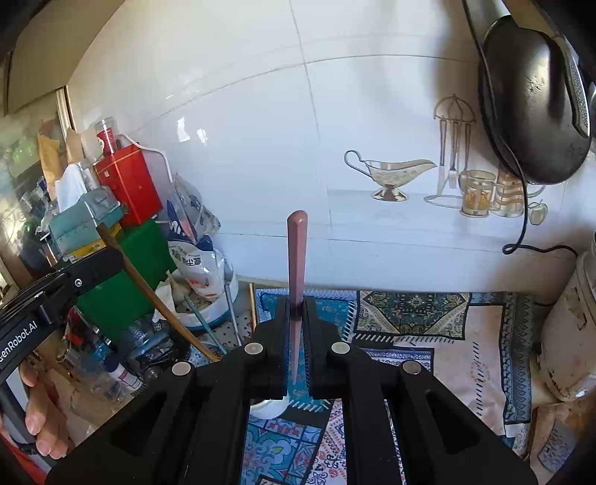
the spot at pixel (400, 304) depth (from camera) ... 41.3 cm
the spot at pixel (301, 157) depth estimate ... 33.0 cm
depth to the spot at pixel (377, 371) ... 6.3 cm
